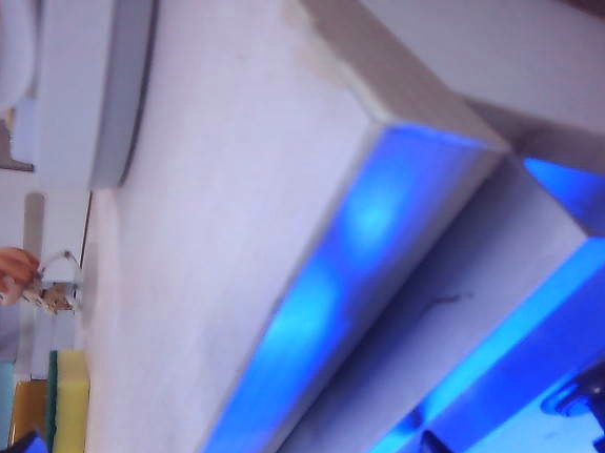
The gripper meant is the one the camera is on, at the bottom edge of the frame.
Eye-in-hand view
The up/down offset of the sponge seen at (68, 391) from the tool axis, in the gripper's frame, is 23cm down.
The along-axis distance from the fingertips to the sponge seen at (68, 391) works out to 21cm.
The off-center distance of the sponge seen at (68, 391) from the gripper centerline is 17cm to the left.
